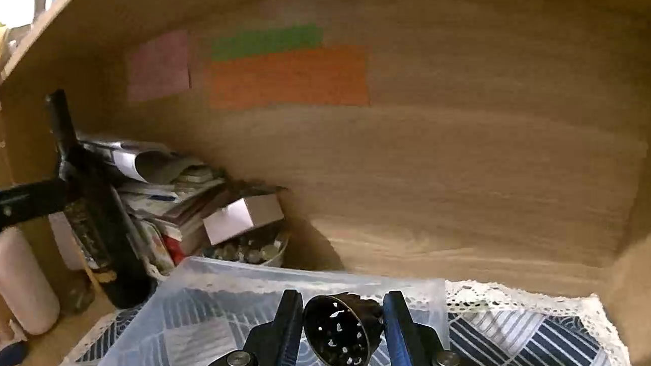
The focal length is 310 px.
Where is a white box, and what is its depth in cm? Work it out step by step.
Location: (248, 213)
Edges: (236, 201), (248, 230)
Apparent span = √((248 − 236)² + (230 − 201)²) = 31 px
Actual span ≈ 3.5 cm
Distance from the camera = focal length × actual span ÷ apparent span = 310 × 3.5 ÷ 31 = 35.0 cm
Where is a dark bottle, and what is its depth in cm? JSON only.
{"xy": [92, 211], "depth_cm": 27.3}
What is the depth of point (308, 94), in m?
0.31
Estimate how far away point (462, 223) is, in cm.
32.9
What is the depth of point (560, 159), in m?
0.25
